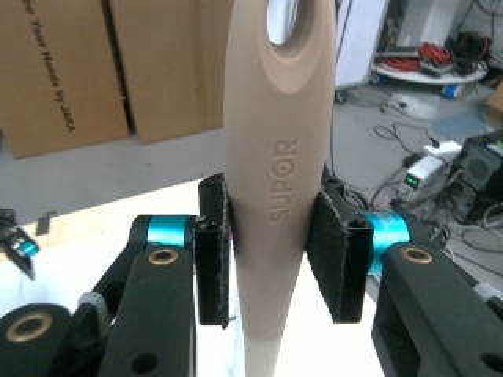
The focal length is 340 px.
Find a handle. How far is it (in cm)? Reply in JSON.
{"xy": [280, 76], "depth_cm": 7.2}
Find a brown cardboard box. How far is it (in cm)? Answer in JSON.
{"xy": [35, 43], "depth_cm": 149.3}
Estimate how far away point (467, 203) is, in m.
1.373
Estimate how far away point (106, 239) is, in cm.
56.5
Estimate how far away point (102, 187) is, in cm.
163.4
